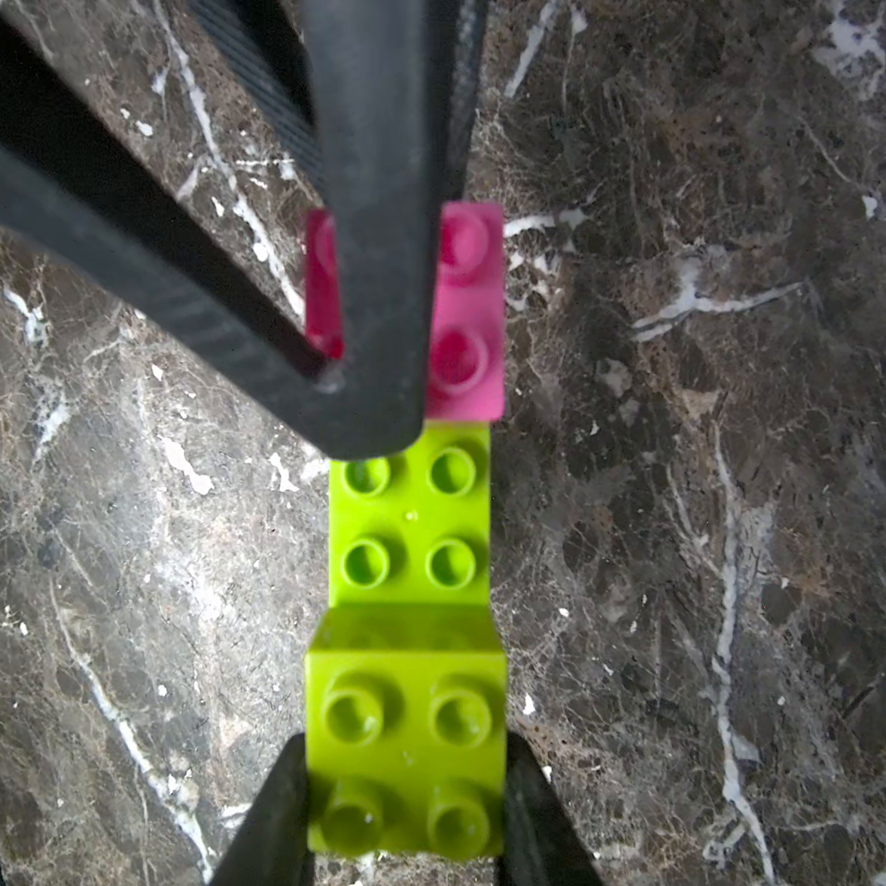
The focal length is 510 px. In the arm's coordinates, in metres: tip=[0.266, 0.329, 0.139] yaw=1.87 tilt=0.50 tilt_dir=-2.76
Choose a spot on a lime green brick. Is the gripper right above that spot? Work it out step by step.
Lime green brick: at (403, 666)
Spot straight below the gripper: (403, 753)
Error right in the image: about 0.000 m
Error up in the image: about 0.022 m
Image right, in the arm's axes = (cos(yaw), sin(yaw)) = (cos(1.87), sin(1.87)) = (-0.295, 0.956)
Image up, in the arm's axes = (-sin(yaw), cos(yaw)) = (-0.956, -0.295)
Move = error right * image right + error up * image up = 0.000 * (-0.295, 0.956) + 0.022 * (-0.956, -0.295) = (-0.021, -0.006) m
Goal = tip + move = (0.266, 0.329) + (-0.021, -0.006) = (0.245, 0.323) m
Length of the move = sqrt((-0.021)^2 + (-0.006)^2) = 0.022 m
Lined up (within 0.02 m)? 0.022 >= 0.02, so no
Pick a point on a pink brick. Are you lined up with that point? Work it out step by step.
Pink brick: at (469, 312)
Spot straight below the gripper: (403, 753)
Error right in the image: about 0.011 m
Error up in the image: about 0.072 m
Image right, in the arm's axes = (cos(yaw), sin(yaw)) = (cos(1.87), sin(1.87)) = (-0.295, 0.956)
Image up, in the arm's axes = (-sin(yaw), cos(yaw)) = (-0.956, -0.295)
Move = error right * image right + error up * image up = 0.011 * (-0.295, 0.956) + 0.072 * (-0.956, -0.295) = (-0.072, -0.011) m
Goal = tip + move = (0.266, 0.329) + (-0.072, -0.011) = (0.194, 0.318) m
Length of the move = sqrt((-0.072)^2 + (-0.011)^2) = 0.073 m
Lined up (within 0.02 m)? 0.073 >= 0.02, so no
